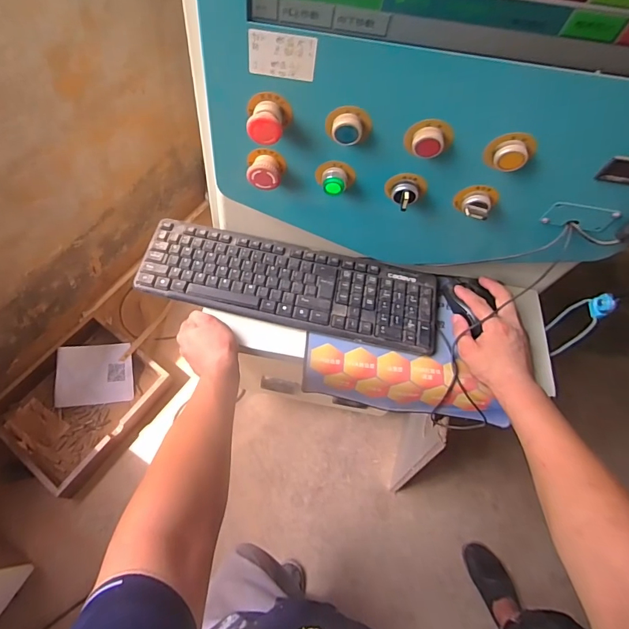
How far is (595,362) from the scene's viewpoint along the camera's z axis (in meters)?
1.747

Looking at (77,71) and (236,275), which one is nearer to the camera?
(236,275)

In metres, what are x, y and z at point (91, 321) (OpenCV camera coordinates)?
(-0.849, 0.023, 1.480)

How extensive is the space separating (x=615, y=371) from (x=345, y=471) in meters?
1.138

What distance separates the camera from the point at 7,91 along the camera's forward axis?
87.2 cm

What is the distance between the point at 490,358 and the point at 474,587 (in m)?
1.128

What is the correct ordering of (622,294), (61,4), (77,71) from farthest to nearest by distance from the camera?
(622,294) → (77,71) → (61,4)

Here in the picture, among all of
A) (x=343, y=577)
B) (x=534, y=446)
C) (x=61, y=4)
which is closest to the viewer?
(x=534, y=446)

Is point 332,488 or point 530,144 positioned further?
point 332,488

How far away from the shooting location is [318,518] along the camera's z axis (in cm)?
140.7

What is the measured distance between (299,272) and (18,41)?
91.8cm

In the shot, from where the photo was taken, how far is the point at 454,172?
631 millimetres

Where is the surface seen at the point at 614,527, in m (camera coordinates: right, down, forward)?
(0.259, 0.182, 0.407)

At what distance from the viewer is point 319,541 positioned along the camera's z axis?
138.0 centimetres

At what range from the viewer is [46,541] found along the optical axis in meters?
1.223

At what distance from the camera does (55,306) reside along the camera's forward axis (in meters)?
1.439

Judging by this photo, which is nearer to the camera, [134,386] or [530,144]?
[530,144]

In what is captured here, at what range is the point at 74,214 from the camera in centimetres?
125.2

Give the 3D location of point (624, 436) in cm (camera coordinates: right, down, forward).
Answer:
(109.8, 42.1, 163.3)

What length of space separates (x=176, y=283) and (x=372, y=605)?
3.972 feet

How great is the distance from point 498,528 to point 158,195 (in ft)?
5.703

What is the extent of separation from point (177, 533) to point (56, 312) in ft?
4.721

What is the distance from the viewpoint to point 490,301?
0.601m
